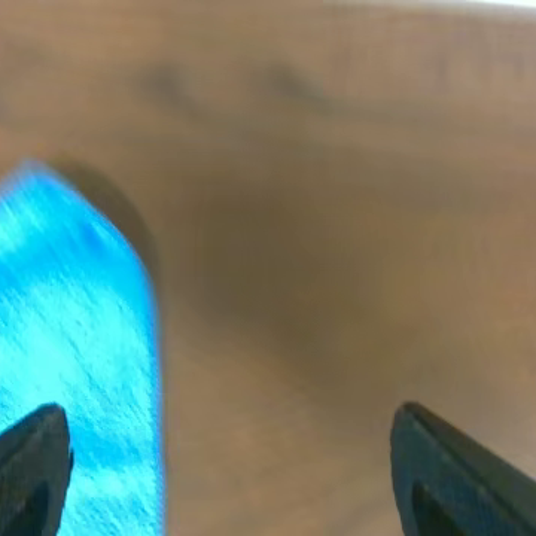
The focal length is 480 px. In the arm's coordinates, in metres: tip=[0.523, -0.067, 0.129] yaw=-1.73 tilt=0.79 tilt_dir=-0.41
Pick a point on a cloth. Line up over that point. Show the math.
Cloth: pixel (11, 329)
Spot straight below the gripper: (154, 435)
Error right in the image ≈ -0.067 m
Error up in the image ≈ 0.044 m
Image right, in the arm's axes = (cos(yaw), sin(yaw)) = (cos(-1.73), sin(-1.73)) = (-0.159, -0.987)
Image up, in the arm's axes = (-sin(yaw), cos(yaw)) = (0.987, -0.159)
Move = error right × image right + error up × image up = -0.067 × (-0.159, -0.987) + 0.044 × (0.987, -0.159) = (0.054, 0.059) m
New position = tip + move = (0.523, -0.067) + (0.054, 0.059) = (0.577, -0.008) m
Distance to move = √(0.054² + 0.059²) = 0.080 m
Already lined up (within 0.02 m)? 0.080 ≥ 0.02, so no
